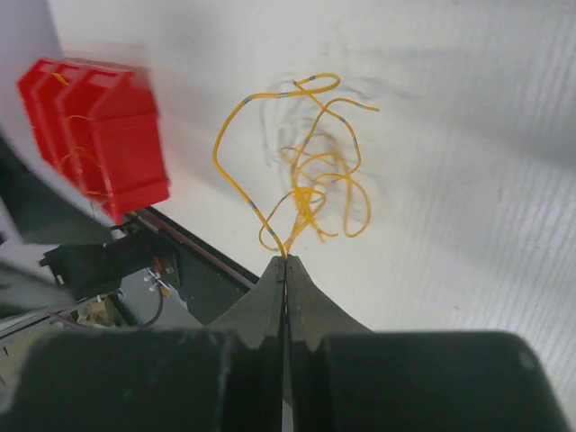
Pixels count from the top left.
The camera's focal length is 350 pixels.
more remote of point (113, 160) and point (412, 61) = point (113, 160)
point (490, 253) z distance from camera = 0.204 m
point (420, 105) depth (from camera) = 0.203 m
